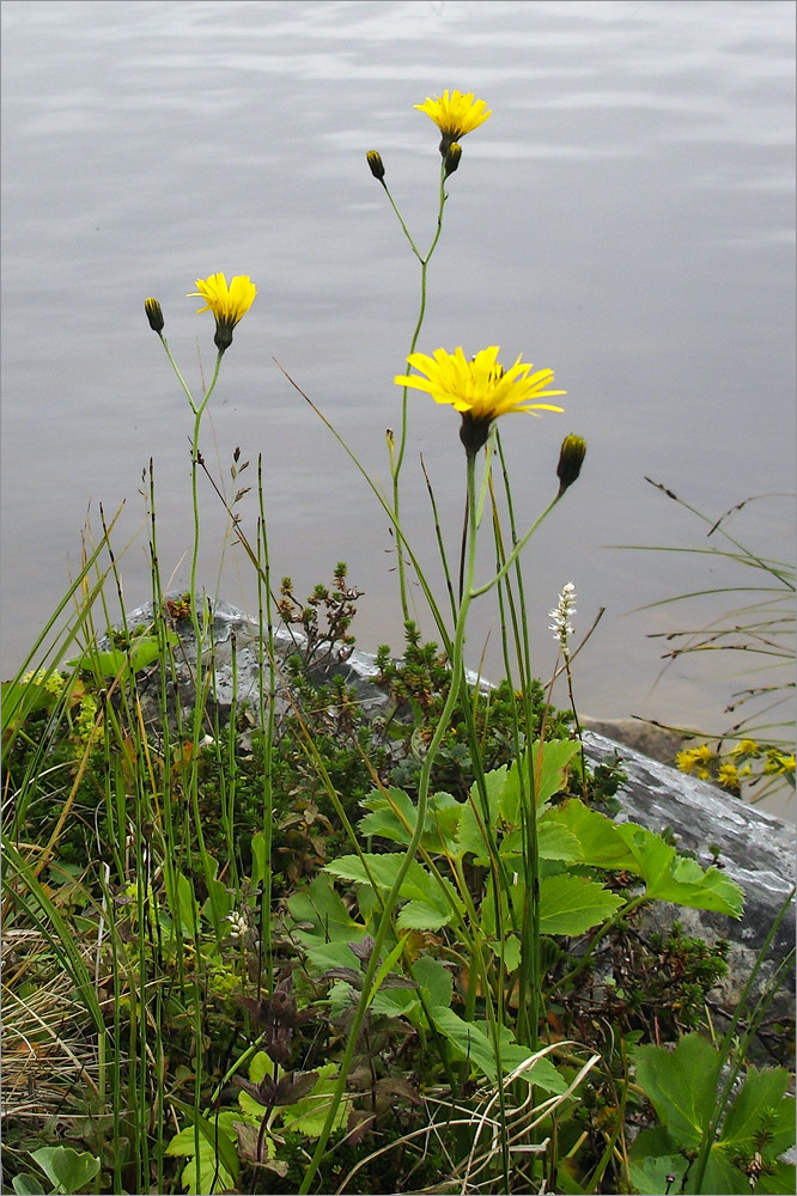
For the gray rock @ (640,793) and the broad green leaf @ (645,859), which is farther from the camera? Tell me briefly. The gray rock is further.
please estimate depth for the yellow daisy-like flower @ (480,388)
Tell me briefly. About 38 cm.
How far does the yellow daisy-like flower @ (480,388) extend at its longest? Tell me briefly. 4 cm end to end.
